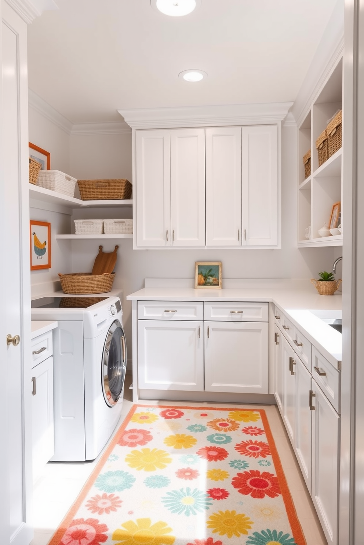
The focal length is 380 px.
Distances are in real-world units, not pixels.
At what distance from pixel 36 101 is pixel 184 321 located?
2106mm

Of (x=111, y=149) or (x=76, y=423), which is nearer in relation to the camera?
(x=76, y=423)

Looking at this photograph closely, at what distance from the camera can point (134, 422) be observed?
281 centimetres

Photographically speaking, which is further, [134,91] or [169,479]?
[134,91]

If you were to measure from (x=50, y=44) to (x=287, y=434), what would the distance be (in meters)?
2.88

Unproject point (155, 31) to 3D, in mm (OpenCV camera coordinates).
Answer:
(-143, -1312, 2066)

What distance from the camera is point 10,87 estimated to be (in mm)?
1509

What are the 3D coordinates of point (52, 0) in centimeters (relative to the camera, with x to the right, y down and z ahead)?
(-56, -118, 165)

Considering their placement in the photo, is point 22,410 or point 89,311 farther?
point 89,311

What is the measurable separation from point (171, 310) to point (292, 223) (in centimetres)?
142

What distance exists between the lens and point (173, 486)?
204 cm

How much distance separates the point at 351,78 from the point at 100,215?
3.00 meters

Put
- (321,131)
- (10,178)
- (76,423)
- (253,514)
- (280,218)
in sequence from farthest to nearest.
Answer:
(280,218)
(321,131)
(76,423)
(253,514)
(10,178)

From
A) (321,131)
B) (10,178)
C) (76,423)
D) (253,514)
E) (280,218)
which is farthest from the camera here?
(280,218)

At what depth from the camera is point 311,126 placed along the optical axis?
8.96ft

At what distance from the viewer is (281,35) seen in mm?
2129

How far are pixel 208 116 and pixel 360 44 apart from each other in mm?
2373

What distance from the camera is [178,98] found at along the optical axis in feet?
9.84

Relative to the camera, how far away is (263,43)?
2209mm

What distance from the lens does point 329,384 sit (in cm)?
146

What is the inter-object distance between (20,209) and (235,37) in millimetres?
1546

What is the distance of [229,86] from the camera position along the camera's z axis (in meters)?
2.78

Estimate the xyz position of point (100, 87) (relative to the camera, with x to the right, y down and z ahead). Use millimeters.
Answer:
(-598, -1363, 2797)
